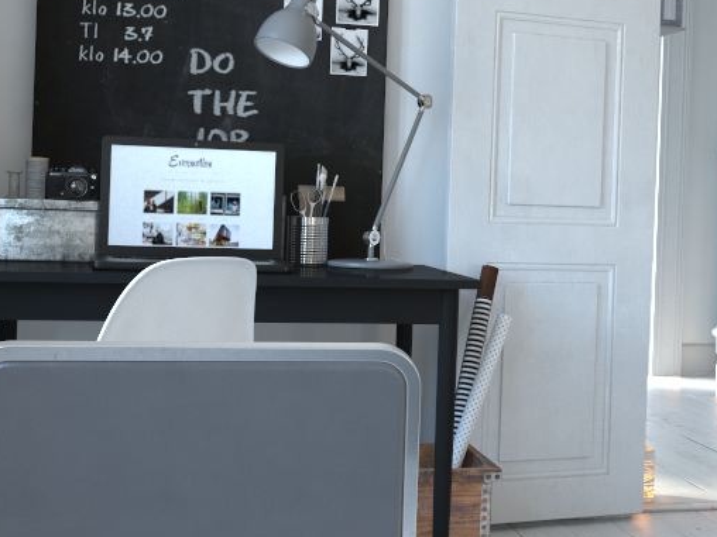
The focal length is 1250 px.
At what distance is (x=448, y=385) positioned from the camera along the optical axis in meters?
2.95

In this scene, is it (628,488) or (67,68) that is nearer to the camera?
(67,68)

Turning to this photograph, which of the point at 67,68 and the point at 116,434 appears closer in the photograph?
the point at 116,434

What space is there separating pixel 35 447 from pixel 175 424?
12 centimetres

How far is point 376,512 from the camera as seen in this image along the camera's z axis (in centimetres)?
126

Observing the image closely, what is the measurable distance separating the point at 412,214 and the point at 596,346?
669 mm

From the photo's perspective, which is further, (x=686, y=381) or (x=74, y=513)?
(x=686, y=381)

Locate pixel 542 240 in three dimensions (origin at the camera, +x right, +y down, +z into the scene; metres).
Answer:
(0.53, -0.08, 3.59)

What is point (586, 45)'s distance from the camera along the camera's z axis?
360 cm

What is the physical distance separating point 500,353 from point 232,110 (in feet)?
3.28

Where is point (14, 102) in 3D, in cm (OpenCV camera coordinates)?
(-92, -45, 347)

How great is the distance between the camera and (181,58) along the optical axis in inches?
137

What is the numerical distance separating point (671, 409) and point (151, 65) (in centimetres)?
334

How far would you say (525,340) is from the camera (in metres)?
3.59

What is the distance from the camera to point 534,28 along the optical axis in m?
3.55

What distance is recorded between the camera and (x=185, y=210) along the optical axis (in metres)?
3.18

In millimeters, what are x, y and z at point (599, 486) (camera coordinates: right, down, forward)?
(714, 649, 3698)

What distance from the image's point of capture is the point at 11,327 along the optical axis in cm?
329

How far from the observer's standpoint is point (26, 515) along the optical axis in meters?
1.21

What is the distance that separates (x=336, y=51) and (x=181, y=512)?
246cm

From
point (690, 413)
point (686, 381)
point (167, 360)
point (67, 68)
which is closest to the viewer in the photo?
point (167, 360)

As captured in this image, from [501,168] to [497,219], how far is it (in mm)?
146

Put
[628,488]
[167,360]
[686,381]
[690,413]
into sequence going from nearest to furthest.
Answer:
[167,360] → [628,488] → [690,413] → [686,381]
